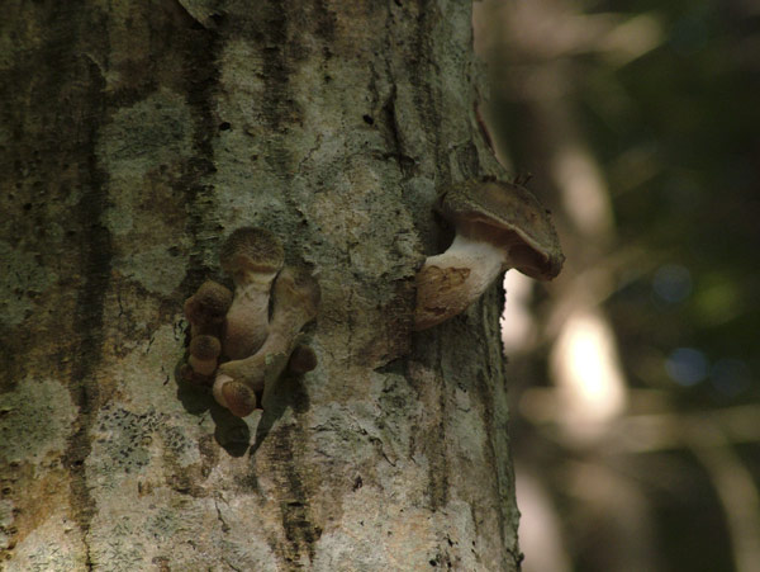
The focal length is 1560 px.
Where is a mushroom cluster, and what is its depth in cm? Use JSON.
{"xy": [247, 321], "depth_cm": 56.1}
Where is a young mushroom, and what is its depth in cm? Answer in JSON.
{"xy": [484, 246], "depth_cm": 64.5}
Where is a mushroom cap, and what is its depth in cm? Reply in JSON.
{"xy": [506, 223], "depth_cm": 64.7}
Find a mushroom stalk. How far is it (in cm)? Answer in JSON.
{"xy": [279, 338], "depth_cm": 56.6}
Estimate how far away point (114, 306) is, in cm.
57.6
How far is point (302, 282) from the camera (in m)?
0.578
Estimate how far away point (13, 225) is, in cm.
60.3
